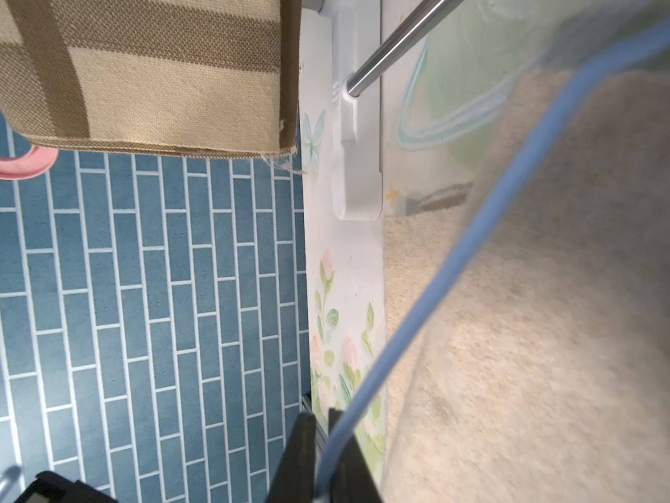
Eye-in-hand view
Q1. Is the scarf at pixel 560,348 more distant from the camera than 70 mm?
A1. Yes.

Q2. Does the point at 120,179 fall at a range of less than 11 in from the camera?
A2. No.

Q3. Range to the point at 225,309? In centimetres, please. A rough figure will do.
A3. The point at 225,309 sits about 55 cm away.

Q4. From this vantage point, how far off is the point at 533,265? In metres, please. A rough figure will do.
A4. Around 0.14 m.

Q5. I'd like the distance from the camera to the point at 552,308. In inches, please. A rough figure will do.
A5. Depth: 5 in.

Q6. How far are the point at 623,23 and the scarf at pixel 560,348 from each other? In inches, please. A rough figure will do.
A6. roughly 5 in

